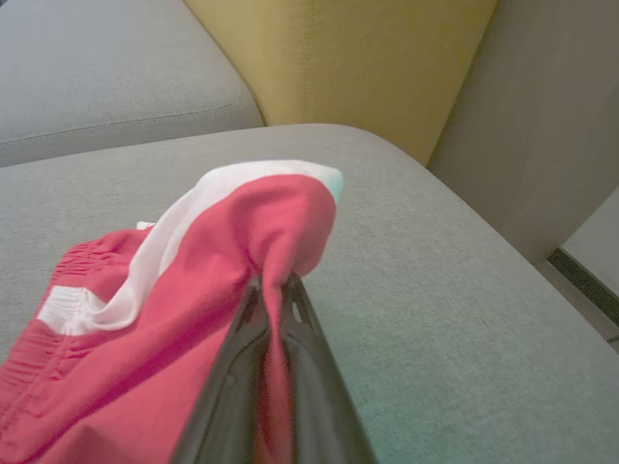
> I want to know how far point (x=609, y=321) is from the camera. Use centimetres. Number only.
61.1
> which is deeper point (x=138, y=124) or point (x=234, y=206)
point (x=138, y=124)
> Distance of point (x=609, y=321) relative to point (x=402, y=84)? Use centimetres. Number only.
57.3
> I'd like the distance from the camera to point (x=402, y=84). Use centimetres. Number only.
48.6
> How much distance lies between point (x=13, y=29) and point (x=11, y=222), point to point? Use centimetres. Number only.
66.3
